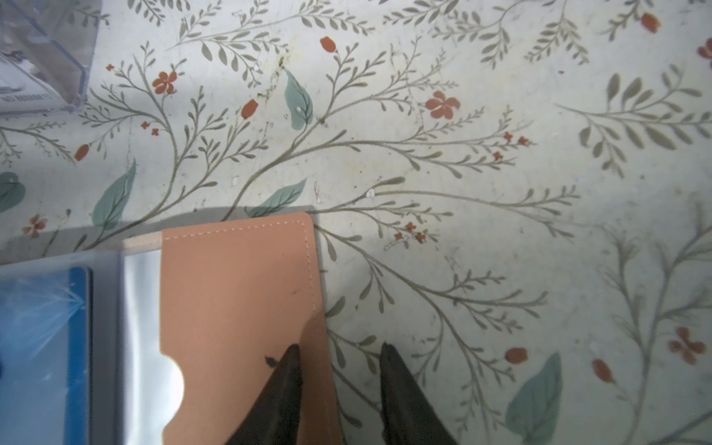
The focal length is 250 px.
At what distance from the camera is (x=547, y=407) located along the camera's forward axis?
9.3 centimetres

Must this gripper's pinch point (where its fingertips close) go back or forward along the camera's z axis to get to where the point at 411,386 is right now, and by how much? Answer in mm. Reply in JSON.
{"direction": "back", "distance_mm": 22}

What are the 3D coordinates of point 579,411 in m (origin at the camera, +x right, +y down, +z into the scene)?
(0.087, 0.067, 0.092)

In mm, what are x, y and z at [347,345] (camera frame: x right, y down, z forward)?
(2, 48, 101)

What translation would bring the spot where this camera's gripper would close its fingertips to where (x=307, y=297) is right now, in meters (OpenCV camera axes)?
(-0.014, -0.019, 0.008)

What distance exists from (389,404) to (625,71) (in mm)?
171

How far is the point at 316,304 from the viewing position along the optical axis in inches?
4.03

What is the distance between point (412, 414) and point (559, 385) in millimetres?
70

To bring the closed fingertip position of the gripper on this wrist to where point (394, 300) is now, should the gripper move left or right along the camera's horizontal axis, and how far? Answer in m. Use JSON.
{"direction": "right", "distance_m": 0.022}

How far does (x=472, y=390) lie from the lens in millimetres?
95

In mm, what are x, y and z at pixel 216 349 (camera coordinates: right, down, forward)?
(-50, 48, 98)

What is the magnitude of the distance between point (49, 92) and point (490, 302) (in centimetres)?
21.7

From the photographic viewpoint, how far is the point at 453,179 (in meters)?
0.111

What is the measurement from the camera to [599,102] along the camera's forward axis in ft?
0.373

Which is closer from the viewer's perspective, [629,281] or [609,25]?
[629,281]

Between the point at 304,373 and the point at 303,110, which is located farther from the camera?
the point at 303,110

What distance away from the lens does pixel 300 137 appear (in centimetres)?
11.8

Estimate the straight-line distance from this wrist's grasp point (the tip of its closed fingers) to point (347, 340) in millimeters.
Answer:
8

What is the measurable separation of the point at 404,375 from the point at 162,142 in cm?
14.0

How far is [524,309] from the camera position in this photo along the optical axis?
0.099 meters

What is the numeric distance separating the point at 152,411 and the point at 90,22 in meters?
0.184

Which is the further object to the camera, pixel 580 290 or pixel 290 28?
pixel 290 28

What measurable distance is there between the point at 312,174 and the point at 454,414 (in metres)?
0.107

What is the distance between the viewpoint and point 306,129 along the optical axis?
0.390 feet

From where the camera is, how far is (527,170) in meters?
0.110
